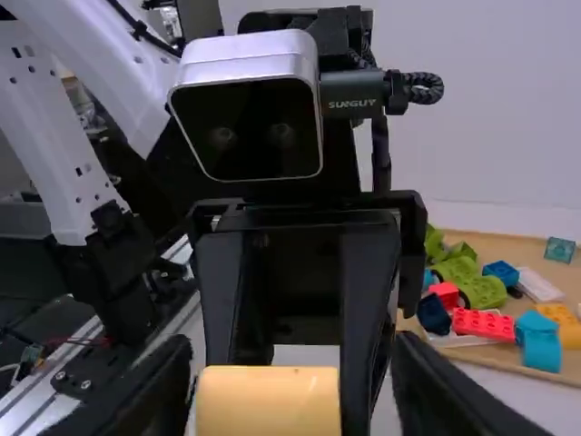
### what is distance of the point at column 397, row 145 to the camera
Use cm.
Around 71.0 cm.

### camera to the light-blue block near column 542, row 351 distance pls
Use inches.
Around 14.6 in.

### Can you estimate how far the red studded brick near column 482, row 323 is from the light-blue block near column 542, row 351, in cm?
Around 6.1 cm.

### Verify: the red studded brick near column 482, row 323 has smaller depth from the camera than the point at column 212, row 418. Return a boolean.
False

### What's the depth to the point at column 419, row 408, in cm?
Around 7.8 cm.

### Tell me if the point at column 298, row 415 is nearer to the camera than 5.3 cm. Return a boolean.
False

